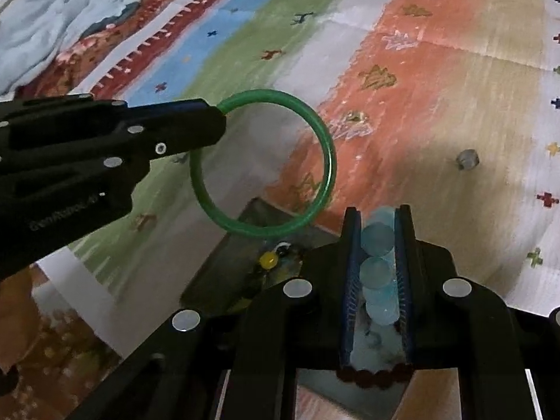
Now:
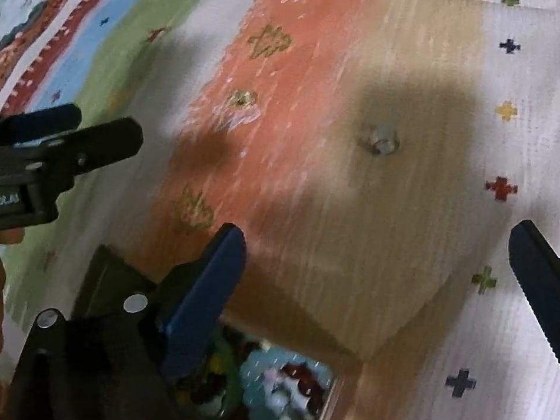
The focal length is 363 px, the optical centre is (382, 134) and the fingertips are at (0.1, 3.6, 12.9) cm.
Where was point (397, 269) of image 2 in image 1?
[474, 247]
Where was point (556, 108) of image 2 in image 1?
out of view
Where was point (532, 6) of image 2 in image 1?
out of view
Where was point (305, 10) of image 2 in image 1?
[405, 58]
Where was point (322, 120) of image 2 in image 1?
[421, 141]
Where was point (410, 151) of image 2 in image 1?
[484, 169]
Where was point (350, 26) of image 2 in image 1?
[441, 76]
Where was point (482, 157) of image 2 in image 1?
[534, 178]
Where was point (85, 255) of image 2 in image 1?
[197, 222]
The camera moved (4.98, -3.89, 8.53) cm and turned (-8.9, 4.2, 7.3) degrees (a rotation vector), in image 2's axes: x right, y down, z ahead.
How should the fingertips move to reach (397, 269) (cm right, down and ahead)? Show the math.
Match in image 1: (474, 247)
Lens distortion: small
Corrected for the turn = (474, 247) rotated by (8.9, -4.2, -7.3) degrees = (453, 176)
Parallax in y = 176 - 269 = -93 px
Pixels from centre = 176 - 134 = 42 px
Depth = (focal length × move down - pixels from centre × move ahead) / parallax = (363 × (-3.89) - 42 × 8.53) / (-93) = (-1412.07 - 358.26) / (-93) = -1770.33 / (-93) = 19.0 cm
Right of the camera ≈ 0.8 cm
Down from the camera ≈ 7.4 cm
From the fingertips = (right, down, depth) - fingertips = (0.8, 7.4, 19.0) - (0.1, 3.6, 12.9) = (0.7, 3.8, 6.1) cm
Between the fingers? no
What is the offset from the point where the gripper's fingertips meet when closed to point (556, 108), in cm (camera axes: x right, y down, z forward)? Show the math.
Match in image 1: out of view, so can't triangulate
Depth ≈ 23.3 cm
Right of the camera ≈ 12.1 cm
Down from the camera ≈ -1.8 cm
From the fingertips = (right, down, depth) - fingertips = (12.1, -1.8, 23.3) - (0.1, 3.6, 12.9) = (12.0, -5.4, 10.4) cm
Between the fingers? no
